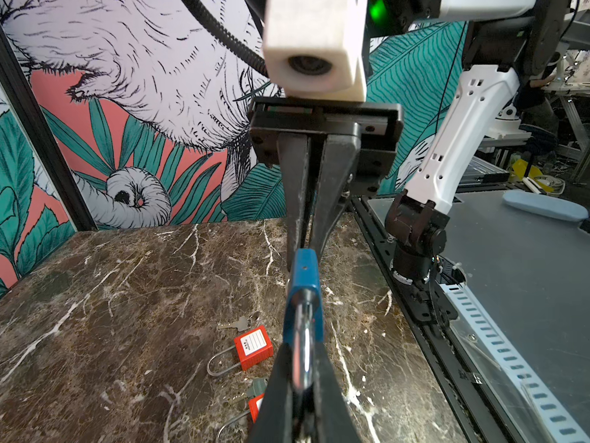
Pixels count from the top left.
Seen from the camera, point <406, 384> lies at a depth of 0.320 meters.
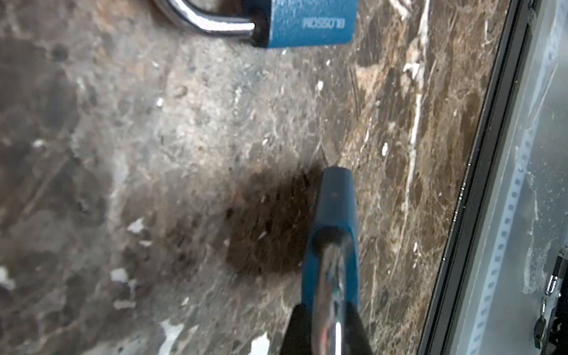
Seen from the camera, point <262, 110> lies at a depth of 0.110 meters.
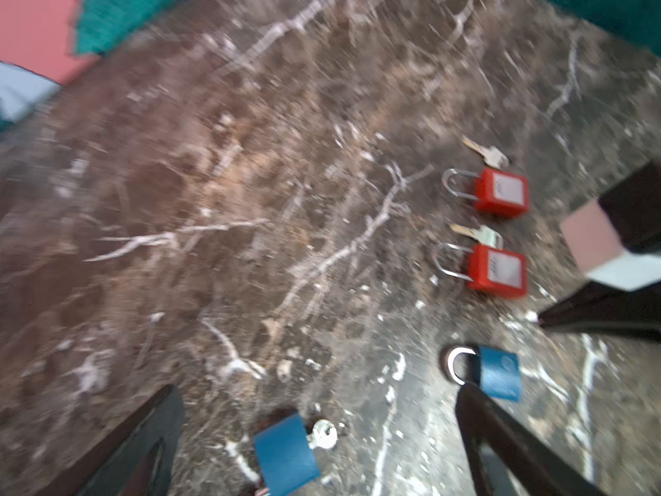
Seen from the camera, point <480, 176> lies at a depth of 0.322 meters.
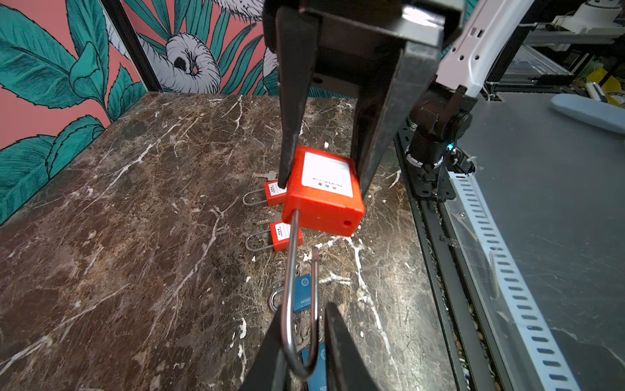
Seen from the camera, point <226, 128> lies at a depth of 0.545 meters.
